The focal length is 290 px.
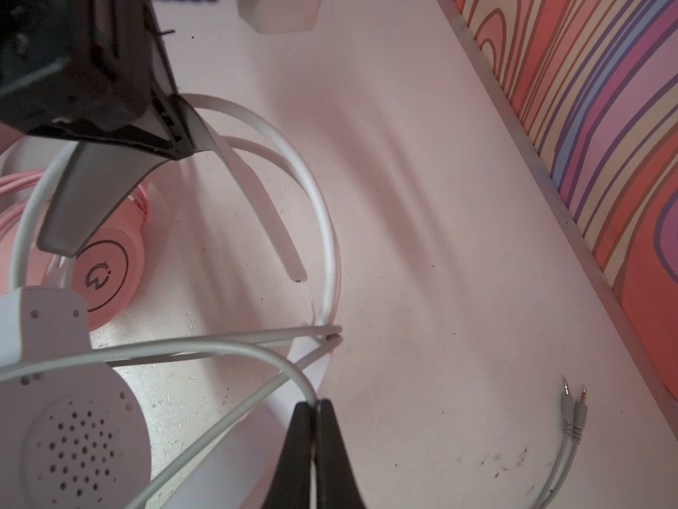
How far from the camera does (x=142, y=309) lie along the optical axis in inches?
9.67

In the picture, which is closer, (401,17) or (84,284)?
(84,284)

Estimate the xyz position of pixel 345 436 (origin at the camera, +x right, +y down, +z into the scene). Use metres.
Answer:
(0.004, 0.155, 0.261)

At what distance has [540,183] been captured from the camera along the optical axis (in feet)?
1.126

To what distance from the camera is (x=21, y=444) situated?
10.6 centimetres

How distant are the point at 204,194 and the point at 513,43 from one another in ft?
1.228

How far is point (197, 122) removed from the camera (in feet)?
0.501

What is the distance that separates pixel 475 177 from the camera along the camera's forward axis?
1.064ft

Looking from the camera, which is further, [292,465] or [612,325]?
[612,325]

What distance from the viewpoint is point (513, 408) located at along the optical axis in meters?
0.293

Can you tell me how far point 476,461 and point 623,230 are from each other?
26.6 centimetres

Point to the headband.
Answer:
[249, 185]

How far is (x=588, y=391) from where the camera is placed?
0.309 meters

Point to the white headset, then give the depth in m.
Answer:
(43, 432), 0.115 m

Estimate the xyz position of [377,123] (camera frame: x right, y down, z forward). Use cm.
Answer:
(4.0, -13.3, 31.3)

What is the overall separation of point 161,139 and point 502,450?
0.373 metres

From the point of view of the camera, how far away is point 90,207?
0.499 ft

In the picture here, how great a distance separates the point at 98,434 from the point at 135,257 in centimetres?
12.9

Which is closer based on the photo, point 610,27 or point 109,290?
point 109,290
